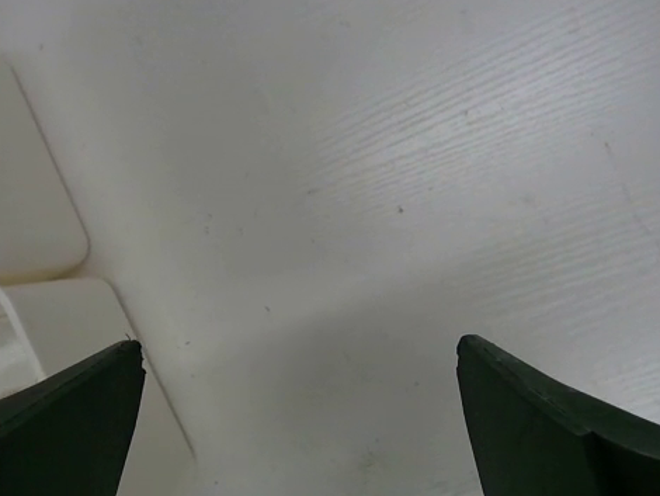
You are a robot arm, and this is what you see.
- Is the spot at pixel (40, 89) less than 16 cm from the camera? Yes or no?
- no
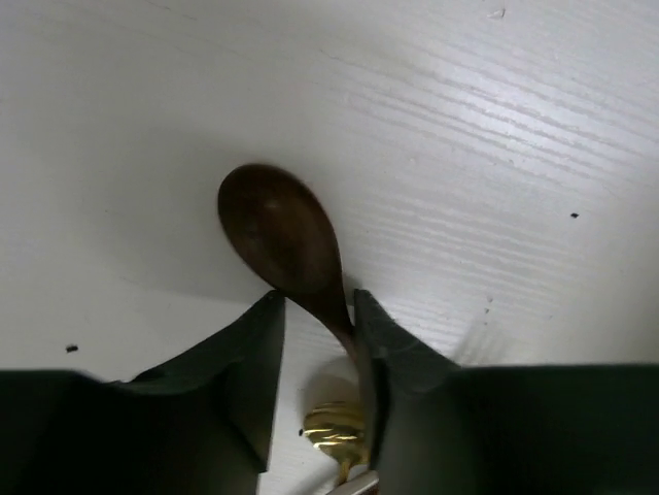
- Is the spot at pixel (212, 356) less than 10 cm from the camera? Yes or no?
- yes
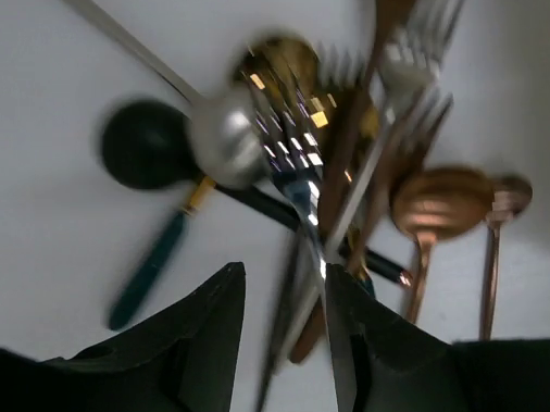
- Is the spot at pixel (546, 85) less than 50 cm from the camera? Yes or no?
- yes
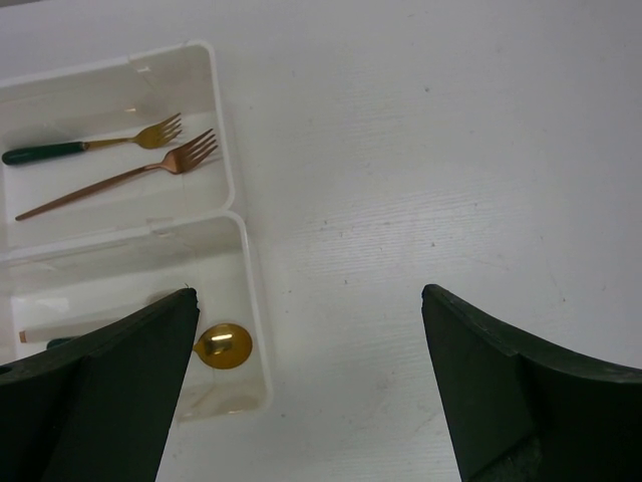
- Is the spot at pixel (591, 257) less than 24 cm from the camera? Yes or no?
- no
